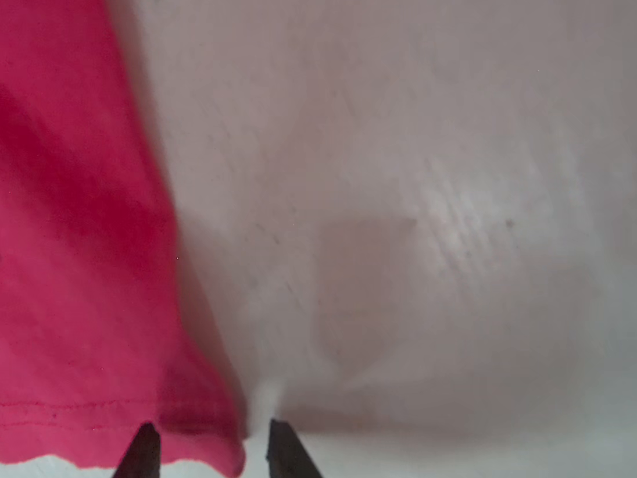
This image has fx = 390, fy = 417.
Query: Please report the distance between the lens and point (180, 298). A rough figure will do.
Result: 9 cm
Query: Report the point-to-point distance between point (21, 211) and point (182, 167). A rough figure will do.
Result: 4 cm
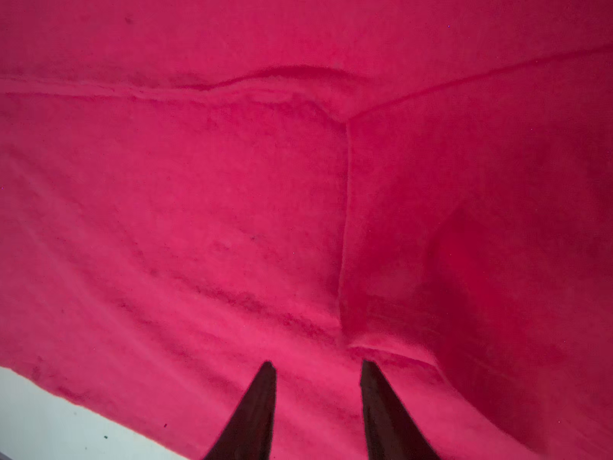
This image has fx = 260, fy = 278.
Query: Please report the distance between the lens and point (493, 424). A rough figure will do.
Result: 11 cm
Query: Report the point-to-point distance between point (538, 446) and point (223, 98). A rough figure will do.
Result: 21 cm
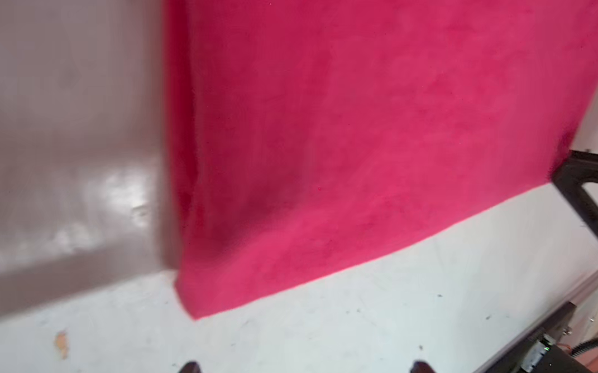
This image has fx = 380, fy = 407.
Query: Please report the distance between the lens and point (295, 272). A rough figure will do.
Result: 14 cm
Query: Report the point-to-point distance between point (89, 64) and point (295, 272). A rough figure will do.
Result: 9 cm
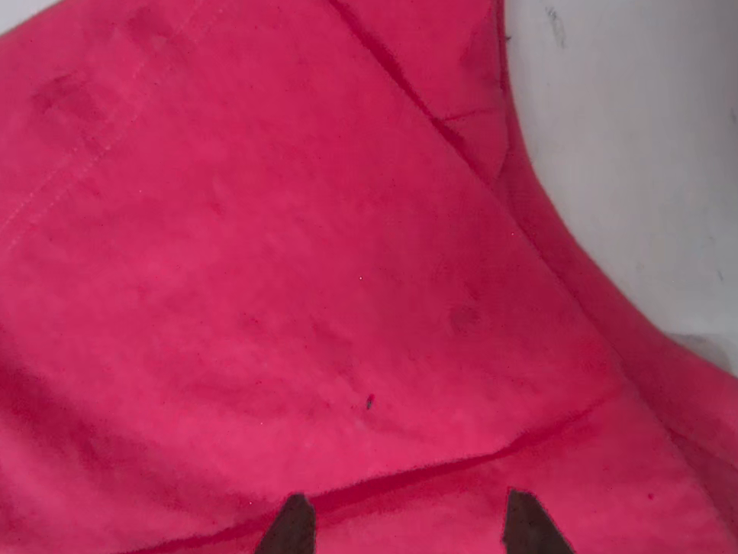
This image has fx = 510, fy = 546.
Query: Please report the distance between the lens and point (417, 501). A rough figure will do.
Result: 15 cm
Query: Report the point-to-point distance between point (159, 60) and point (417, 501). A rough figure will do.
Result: 16 cm
